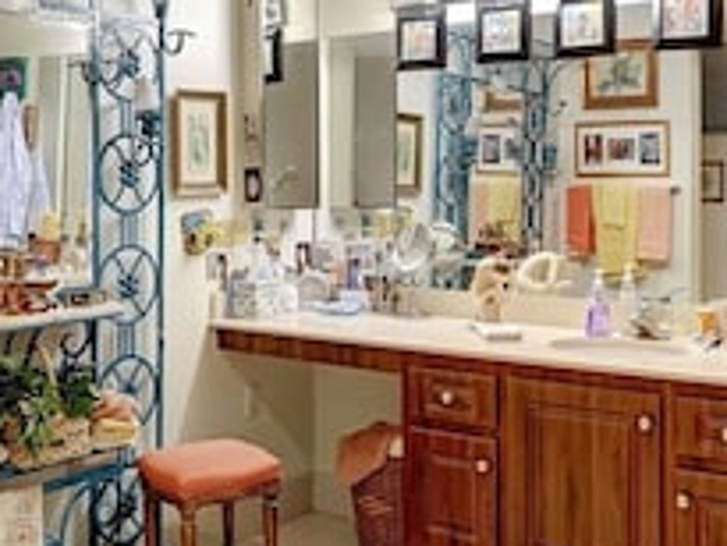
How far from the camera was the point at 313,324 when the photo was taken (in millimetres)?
3895

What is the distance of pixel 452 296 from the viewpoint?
158 inches

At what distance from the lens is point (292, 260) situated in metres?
4.25

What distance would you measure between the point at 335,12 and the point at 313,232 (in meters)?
0.92

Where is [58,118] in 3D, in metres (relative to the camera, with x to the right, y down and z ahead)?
(-0.96, -0.49, 3.30)

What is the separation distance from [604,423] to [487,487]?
18.2 inches

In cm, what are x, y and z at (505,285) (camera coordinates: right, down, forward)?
(52, 4, 384)

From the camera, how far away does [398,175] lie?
13.3 ft

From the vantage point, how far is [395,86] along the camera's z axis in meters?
4.05

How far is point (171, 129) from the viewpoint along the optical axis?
12.4ft

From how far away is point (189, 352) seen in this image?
12.8 ft

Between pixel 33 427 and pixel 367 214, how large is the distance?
162 cm

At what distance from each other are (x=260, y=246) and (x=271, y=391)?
598 mm

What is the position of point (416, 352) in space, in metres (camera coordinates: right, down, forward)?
(0.17, 0.25, 3.41)

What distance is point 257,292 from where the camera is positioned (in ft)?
13.2

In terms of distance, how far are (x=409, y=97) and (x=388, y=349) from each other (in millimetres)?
1082

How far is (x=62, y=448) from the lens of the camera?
125 inches

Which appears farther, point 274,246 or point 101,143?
point 274,246

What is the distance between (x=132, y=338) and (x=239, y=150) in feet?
2.82

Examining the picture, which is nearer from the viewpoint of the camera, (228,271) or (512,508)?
(512,508)
